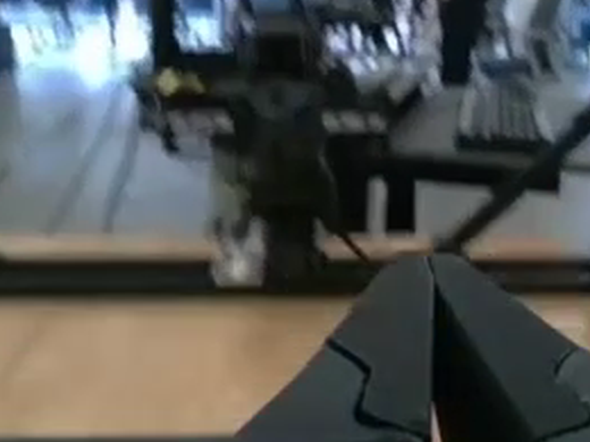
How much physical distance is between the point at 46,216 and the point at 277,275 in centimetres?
262.0

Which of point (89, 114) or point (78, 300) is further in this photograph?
point (89, 114)

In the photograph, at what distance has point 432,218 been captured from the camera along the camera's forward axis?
1.207 m

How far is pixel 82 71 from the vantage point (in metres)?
5.404

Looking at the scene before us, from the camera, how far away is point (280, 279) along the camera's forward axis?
0.806 metres

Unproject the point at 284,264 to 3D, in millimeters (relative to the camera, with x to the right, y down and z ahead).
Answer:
(-9, 45, 803)

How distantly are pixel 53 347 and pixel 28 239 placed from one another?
251 millimetres

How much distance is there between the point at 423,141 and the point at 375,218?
6.07 inches

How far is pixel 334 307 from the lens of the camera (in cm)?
78.2

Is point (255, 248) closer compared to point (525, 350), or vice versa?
point (525, 350)

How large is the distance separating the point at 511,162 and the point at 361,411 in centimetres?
105.7

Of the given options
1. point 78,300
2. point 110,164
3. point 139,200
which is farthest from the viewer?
point 110,164

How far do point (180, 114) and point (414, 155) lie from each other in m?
0.589

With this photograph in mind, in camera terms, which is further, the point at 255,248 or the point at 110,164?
the point at 110,164

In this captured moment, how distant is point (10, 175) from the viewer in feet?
12.281

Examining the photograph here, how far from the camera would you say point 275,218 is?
799 mm

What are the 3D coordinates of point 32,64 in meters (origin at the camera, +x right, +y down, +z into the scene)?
(-1.856, -1.126, 5.359)

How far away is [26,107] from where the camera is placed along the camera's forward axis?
16.630 ft

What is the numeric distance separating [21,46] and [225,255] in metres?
4.898

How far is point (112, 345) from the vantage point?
706 millimetres

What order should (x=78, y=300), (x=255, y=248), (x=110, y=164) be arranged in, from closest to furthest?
(x=78, y=300)
(x=255, y=248)
(x=110, y=164)

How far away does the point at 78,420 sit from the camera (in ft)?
1.964

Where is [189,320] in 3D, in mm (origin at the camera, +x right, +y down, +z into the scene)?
(-102, 98, 754)
